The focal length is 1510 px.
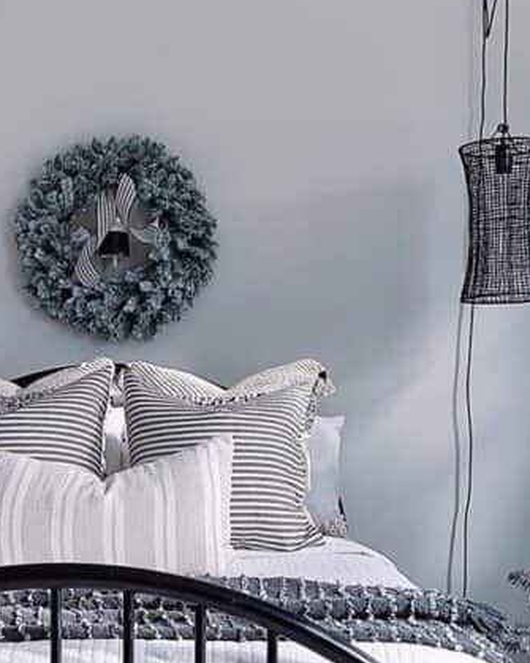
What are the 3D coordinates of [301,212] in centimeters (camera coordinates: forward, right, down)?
(431, 10, -33)

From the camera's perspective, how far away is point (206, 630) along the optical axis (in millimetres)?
2194

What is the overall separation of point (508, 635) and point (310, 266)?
4.67 ft

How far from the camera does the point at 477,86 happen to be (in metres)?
4.35

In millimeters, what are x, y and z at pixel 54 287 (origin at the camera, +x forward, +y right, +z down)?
(4178, -581, -122)

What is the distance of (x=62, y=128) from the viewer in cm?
428

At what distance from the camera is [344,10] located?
14.2 ft

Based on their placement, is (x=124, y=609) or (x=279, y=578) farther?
(x=279, y=578)

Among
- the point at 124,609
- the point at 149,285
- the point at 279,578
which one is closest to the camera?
the point at 124,609

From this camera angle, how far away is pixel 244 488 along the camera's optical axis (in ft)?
11.2

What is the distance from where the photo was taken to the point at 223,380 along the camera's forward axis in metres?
4.28

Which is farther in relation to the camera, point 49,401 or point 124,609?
point 49,401

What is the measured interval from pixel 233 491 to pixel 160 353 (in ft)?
3.06

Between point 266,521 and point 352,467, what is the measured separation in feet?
2.94

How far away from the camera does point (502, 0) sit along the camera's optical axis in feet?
14.3

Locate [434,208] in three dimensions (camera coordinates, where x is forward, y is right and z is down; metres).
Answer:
(4.32, 0.47, -0.34)

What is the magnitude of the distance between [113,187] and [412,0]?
983 mm

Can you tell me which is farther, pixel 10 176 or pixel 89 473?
pixel 10 176

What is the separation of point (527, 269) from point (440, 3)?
877 millimetres

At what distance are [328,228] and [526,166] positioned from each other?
1.98ft

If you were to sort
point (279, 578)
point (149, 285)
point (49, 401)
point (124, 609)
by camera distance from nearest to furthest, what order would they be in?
1. point (124, 609)
2. point (279, 578)
3. point (49, 401)
4. point (149, 285)

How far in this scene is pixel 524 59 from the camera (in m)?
4.35

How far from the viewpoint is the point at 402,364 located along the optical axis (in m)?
4.29
